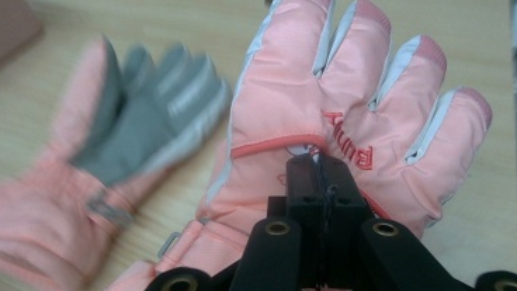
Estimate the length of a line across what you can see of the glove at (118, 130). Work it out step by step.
True span ≈ 21.1 cm
Opposite edges: (13, 276), (180, 47)
Apparent span = √((180 - 13)² + (276 - 47)²) = 283 px
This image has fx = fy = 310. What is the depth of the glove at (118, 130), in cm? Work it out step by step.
Distance from the camera = focal length × true span / apparent span = 310 × 21.1 / 283 = 23.1 cm
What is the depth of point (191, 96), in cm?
24.8
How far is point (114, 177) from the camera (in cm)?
20.1
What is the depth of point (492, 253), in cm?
18.5
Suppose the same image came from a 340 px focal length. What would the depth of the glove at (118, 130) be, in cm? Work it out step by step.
Distance from the camera = focal length × true span / apparent span = 340 × 21.1 / 283 = 25.3 cm
